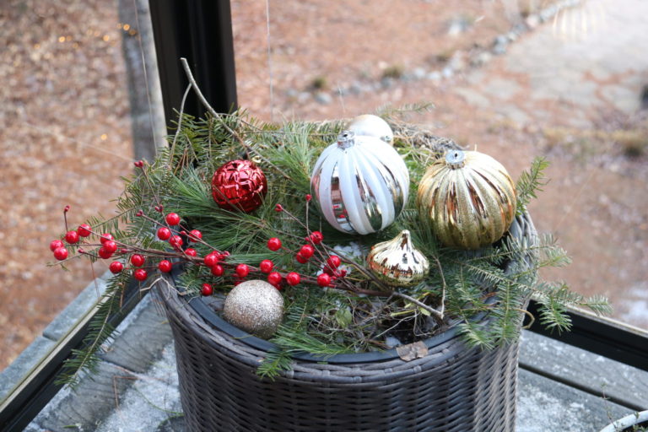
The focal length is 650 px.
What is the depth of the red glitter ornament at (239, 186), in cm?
89.6
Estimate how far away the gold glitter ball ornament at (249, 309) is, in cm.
77.1
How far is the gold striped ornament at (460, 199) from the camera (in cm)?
83.6
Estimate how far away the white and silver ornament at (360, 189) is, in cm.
85.2
